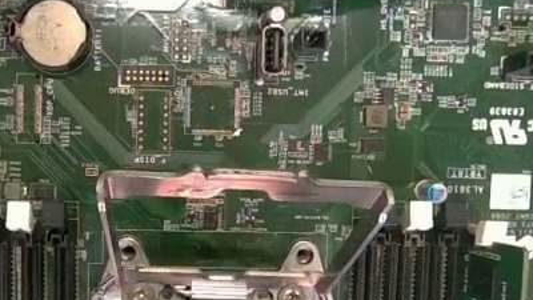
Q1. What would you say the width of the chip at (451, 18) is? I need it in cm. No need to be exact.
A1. 1

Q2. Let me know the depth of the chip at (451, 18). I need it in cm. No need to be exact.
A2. 17

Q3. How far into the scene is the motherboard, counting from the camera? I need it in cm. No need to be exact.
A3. 17

